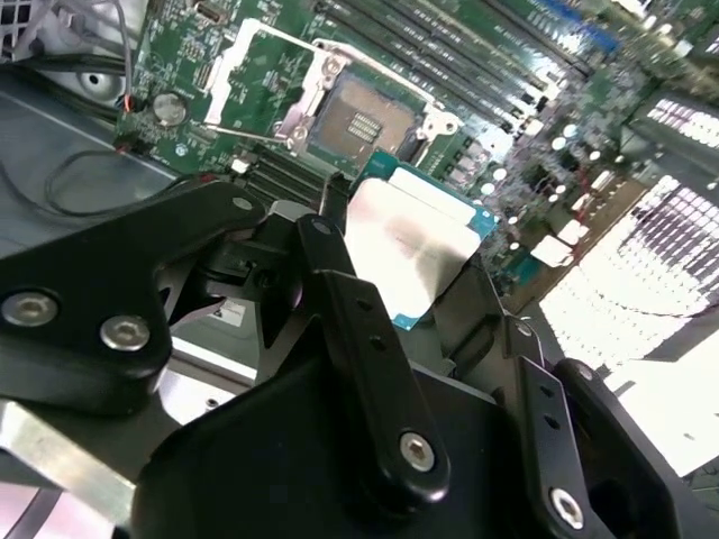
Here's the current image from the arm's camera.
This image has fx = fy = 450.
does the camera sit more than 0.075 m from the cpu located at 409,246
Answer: yes
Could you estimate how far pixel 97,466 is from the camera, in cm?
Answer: About 6.0 cm from the camera.
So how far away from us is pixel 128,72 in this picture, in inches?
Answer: Its depth is about 10.0 in.
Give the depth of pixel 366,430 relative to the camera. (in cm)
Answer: 6.6 cm or so.
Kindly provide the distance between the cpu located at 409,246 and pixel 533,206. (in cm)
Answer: Best guess: 19.5 cm.
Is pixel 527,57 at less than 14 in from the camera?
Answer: yes
